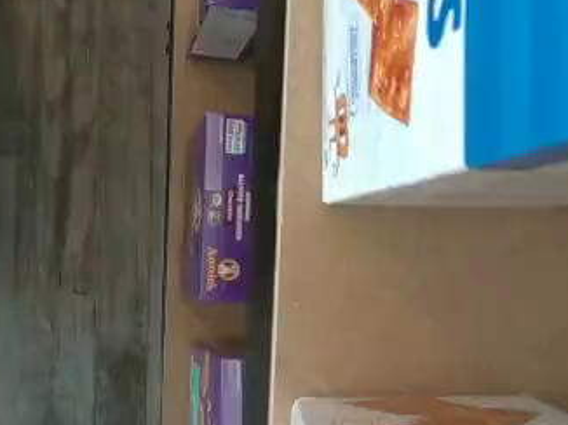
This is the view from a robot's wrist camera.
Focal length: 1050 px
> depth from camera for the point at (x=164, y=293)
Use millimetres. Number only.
992
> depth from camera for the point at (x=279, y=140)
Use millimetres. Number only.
333
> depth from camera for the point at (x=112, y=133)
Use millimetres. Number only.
1042
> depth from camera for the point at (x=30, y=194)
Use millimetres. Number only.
1025
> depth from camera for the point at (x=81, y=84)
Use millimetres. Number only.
1039
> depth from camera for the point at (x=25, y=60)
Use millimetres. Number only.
1032
